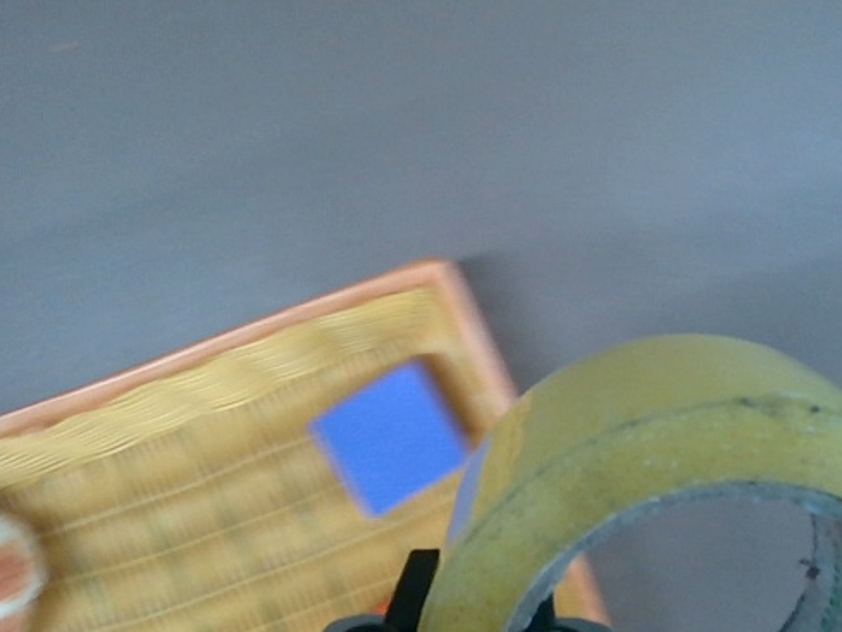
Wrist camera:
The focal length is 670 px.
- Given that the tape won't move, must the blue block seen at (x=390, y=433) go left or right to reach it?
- Right
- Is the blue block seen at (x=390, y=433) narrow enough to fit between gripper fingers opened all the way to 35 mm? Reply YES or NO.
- NO
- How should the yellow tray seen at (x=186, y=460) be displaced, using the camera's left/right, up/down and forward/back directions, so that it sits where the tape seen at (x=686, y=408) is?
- Right: 226 mm, up: 51 mm, back: 296 mm
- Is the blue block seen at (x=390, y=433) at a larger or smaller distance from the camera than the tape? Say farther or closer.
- Farther
